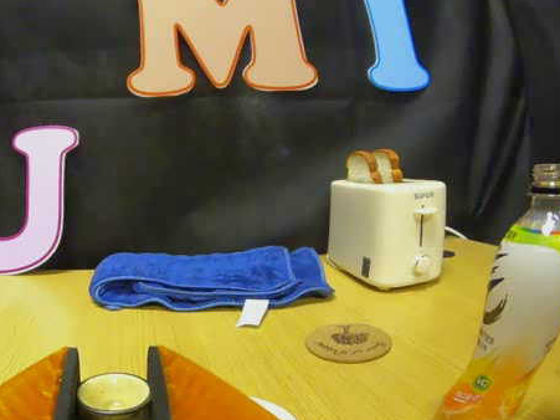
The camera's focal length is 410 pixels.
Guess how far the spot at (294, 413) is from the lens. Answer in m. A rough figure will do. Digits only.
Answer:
0.28
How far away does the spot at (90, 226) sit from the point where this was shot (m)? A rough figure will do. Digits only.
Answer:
0.66
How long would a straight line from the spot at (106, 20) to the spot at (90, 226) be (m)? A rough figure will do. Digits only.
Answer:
0.45
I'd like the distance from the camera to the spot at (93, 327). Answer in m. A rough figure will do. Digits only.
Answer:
0.42
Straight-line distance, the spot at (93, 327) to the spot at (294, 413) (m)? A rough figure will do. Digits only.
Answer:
0.27
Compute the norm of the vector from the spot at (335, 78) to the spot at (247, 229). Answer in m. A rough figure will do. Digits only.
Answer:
0.36
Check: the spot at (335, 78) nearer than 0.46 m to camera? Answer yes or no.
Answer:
No.
